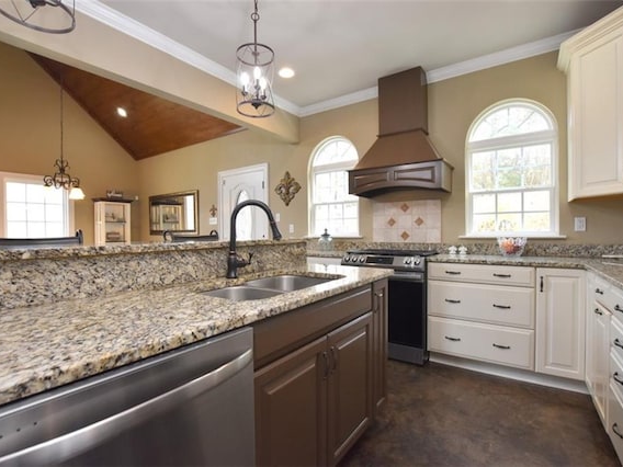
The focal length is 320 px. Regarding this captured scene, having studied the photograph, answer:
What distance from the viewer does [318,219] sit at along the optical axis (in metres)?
4.29

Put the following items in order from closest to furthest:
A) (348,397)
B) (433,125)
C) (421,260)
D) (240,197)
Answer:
(348,397) < (421,260) < (433,125) < (240,197)

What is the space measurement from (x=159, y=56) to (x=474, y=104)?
2.95 meters

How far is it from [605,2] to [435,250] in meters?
2.22

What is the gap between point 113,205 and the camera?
20.3ft

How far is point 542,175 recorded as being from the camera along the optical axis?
295 cm

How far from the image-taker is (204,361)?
0.82 metres

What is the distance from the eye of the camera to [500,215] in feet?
10.3

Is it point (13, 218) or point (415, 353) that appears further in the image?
point (13, 218)

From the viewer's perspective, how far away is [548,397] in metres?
2.29

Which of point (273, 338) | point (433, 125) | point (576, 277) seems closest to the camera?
point (273, 338)

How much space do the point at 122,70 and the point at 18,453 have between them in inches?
106

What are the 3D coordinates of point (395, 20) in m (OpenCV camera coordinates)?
(0.66, -1.67, 2.51)

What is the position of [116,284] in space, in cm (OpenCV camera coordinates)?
(-78, 20, 125)

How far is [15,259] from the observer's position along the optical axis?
0.99 meters

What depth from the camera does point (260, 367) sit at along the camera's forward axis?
3.44 ft

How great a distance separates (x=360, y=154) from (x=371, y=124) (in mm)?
359

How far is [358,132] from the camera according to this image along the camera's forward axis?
388 cm

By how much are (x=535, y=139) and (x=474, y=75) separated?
87cm

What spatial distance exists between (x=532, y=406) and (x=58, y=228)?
23.8ft

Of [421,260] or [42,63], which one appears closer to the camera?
[421,260]

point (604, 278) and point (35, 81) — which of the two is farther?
point (35, 81)

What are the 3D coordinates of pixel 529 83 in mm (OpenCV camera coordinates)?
(1971, -1358, 2927)
